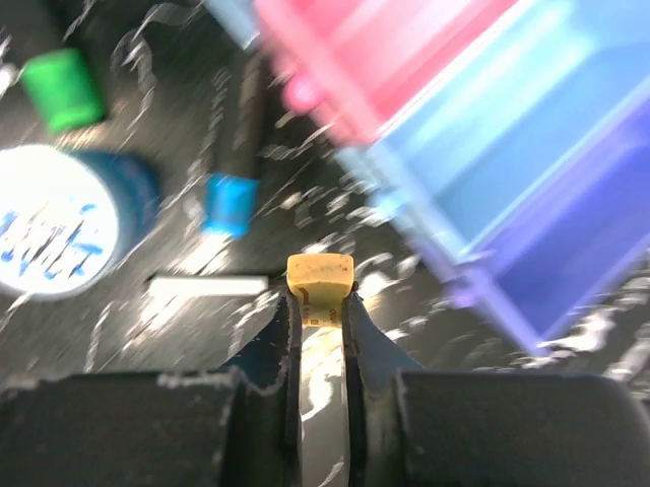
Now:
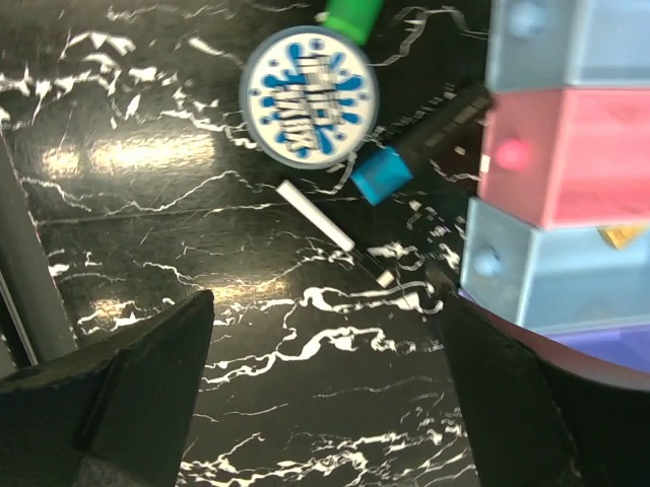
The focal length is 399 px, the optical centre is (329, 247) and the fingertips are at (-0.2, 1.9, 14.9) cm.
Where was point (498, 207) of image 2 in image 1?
[344, 146]
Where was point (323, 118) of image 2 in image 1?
[64, 230]
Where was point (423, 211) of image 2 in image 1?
[306, 199]
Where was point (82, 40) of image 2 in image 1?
out of view
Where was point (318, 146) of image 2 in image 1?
[86, 254]
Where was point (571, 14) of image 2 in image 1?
out of view
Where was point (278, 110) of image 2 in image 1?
[22, 257]
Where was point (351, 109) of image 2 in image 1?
[79, 201]
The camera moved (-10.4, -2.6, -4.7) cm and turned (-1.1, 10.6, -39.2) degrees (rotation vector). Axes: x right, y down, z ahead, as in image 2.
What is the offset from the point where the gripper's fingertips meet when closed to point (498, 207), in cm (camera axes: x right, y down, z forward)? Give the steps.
Match in image 1: (344, 146)
Lens distortion: small
Without the rotation = (344, 146) rotated by (1.1, -10.6, 39.2) degrees = (339, 147)
Shift in x = 339 − 498 = -159 px
Pixels from centre = 339 − 329 = 10 px
Depth = (focal length × move right − pixels from centre × move ahead) ÷ shift = (399 × (-10.4) − 10 × (-4.7)) ÷ (-159) = (-4149.6 − (-47)) ÷ (-159) = -4102.6 ÷ (-159) = 25.8 cm
Right of the camera = (x − centre x) × depth ÷ focal length = (498 − 329) × 25.8 ÷ 399 = 10.9 cm
Down from the camera = (y − centre y) × depth ÷ focal length = (207 − 247) × 25.8 ÷ 399 = -2.6 cm
Offset = (right, down, depth) − fingertips = (10.9, -2.6, 25.8) − (-0.2, 1.9, 14.9) = (11.1, -4.5, 10.9) cm
Between the fingers? no
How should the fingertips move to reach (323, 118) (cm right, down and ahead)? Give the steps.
Match in image 1: (64, 230)
Lens distortion: small
Without the rotation = (64, 230) rotated by (1.1, -10.6, 39.2) degrees = (34, 5)
Shift in x = 34 − 323 = -289 px
Pixels from centre = 34 − 329 = -295 px
Depth = (focal length × move right − pixels from centre × move ahead) ÷ shift = (399 × (-10.4) − (-295) × (-4.7)) ÷ (-289) = (-4149.6 − 1386.5) ÷ (-289) = -5536.1 ÷ (-289) = 19.2 cm
Right of the camera = (x − centre x) × depth ÷ focal length = (323 − 329) × 19.2 ÷ 399 = -0.3 cm
Down from the camera = (y − centre y) × depth ÷ focal length = (118 − 247) × 19.2 ÷ 399 = -6.2 cm
Offset = (right, down, depth) − fingertips = (-0.3, -6.2, 19.2) − (-0.2, 1.9, 14.9) = (-0.1, -8.1, 4.3) cm
Between the fingers? no
